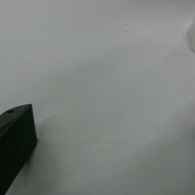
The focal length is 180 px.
Input: From this vantage point, how far off is point (168,45)? In meters, please. Number only.
Output: 0.133
Input: need distance point (135,49) to point (168,45)
In meters, please. Number only.
Output: 0.026
Input: Is point (14,40) nearer the camera than point (112,134) is? Yes or no?
Output: no
Input: Who is nearer to the camera, point (38,32) or point (191,120)?
Output: point (191,120)
Input: how far is point (14,40) from point (191,120) in real life
In meters, please. Number only.
Output: 0.141
Input: Work out how far point (135,49) is from the camera's viewpoint. In meters, please. Number only.
Output: 0.133
Input: distance from camera to point (23,60)? In meters, please. Number only.
Output: 0.132
